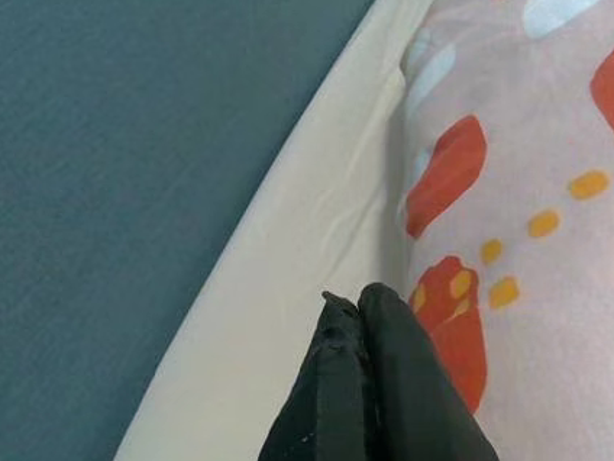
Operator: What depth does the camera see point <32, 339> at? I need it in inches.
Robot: Looks like 13.5 in.
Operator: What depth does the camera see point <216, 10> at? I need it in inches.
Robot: Looks like 18.9 in.
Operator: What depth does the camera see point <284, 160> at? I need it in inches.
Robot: Looks like 21.2 in.
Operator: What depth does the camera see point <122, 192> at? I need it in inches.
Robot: Looks like 15.8 in.
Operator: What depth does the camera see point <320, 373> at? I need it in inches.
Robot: Looks like 2.9 in.
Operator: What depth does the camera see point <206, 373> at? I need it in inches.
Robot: Looks like 15.7 in.
